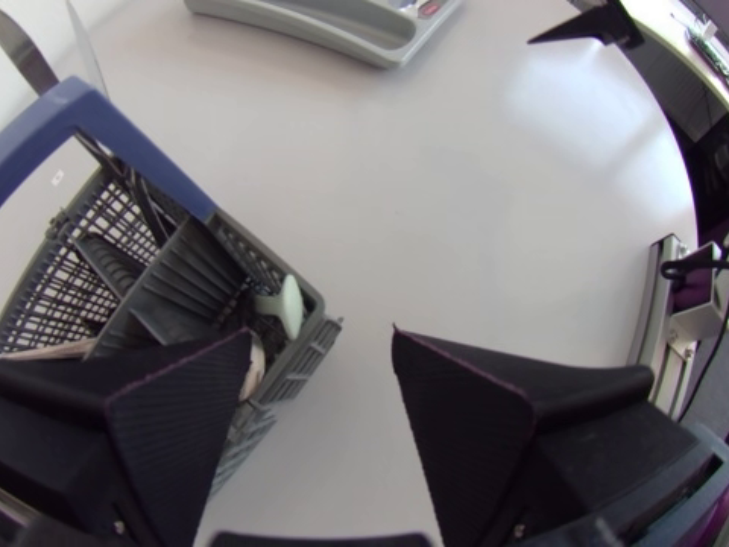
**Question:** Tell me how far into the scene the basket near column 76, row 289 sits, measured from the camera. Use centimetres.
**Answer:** Roughly 16.5 cm from the viewpoint.

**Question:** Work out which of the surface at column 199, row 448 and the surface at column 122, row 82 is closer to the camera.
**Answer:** It looks like the surface at column 199, row 448 is nearer.

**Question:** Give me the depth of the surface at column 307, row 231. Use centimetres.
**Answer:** It's roughly 26.7 cm from the lens.

